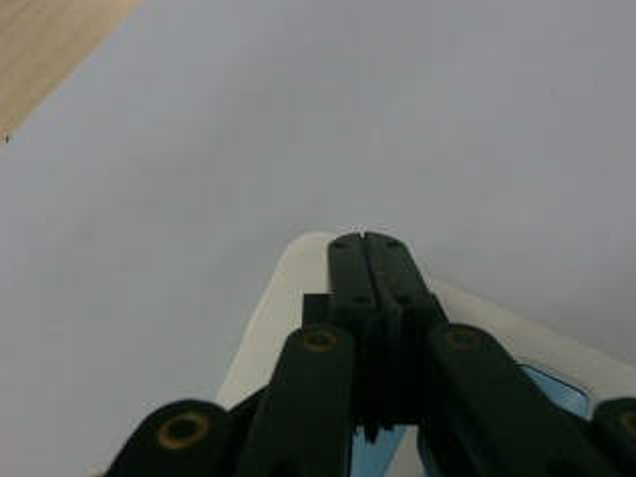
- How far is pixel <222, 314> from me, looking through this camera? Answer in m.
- 0.157 metres.
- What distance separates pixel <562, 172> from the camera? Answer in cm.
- 13.3 centimetres.
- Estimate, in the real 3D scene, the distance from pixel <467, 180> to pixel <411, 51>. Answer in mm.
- 51 millimetres.
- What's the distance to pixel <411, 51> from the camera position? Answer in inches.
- 6.0 inches.
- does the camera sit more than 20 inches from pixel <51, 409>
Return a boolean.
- False
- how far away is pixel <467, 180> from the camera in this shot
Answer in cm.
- 14.0 centimetres.
